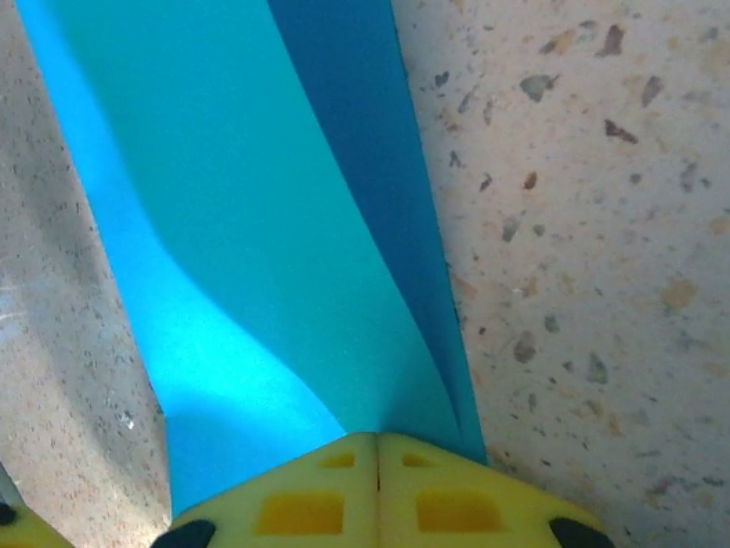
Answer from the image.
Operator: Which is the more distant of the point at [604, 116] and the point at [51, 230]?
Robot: The point at [51, 230]
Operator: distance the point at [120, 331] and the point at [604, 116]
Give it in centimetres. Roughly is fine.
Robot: 16 cm
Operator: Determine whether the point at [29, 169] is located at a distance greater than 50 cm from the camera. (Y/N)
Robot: N
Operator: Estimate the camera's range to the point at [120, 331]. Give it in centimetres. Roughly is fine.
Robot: 17 cm
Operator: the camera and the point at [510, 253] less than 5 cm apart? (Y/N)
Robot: N
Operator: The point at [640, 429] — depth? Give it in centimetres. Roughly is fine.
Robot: 6 cm
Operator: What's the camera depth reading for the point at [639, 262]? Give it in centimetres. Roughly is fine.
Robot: 6 cm
